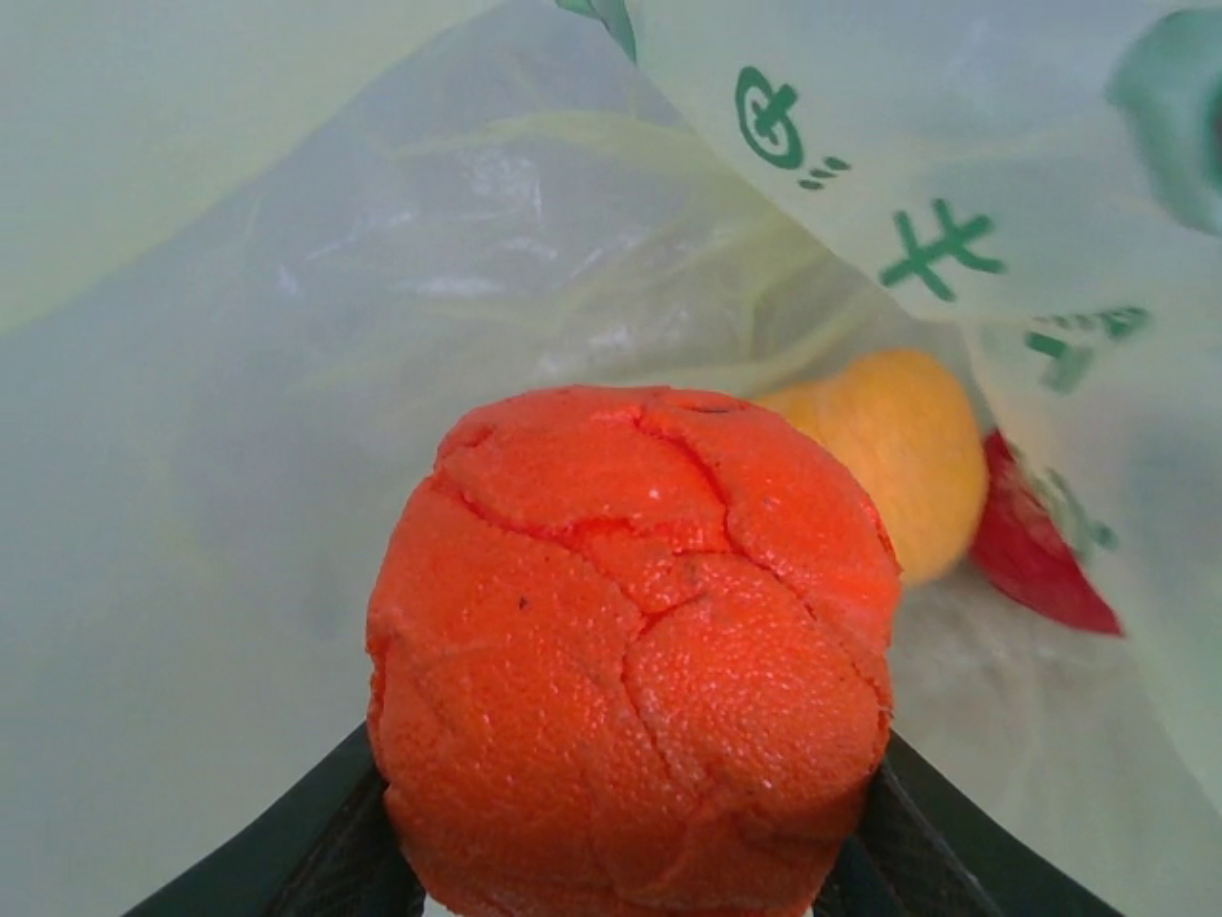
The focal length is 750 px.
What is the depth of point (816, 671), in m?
0.070
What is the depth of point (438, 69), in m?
0.271
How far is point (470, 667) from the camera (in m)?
0.068
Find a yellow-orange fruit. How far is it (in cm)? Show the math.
Location: (892, 455)
Edge pixels: (841, 371), (973, 534)
Span in the image = sqrt((973 - 841)**2 + (534 - 371)**2) = 210 px
Physical span ~ 5.3 cm
Depth = focal length * physical span / span in the image = 750 * 5.3 / 210 = 18.9 cm
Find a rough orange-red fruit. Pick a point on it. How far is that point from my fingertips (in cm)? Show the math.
Where the fingertips would meet: at (619, 719), depth ~ 9.6 cm
Rough orange-red fruit: at (631, 650), depth ~ 6.7 cm
Forward = object depth - fingertip depth = 6.7 - 9.6 = -2.9 cm
Right of the fingertips ~ 0.1 cm
Down from the fingertips ~ -1.6 cm
Straight-line distance = sqrt(forward**2 + right**2 + down**2) = sqrt((-2.9)**2 + 0.1**2 + (-1.6)**2) = 3.3 cm
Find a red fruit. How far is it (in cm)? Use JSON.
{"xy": [1037, 560], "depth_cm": 18.5}
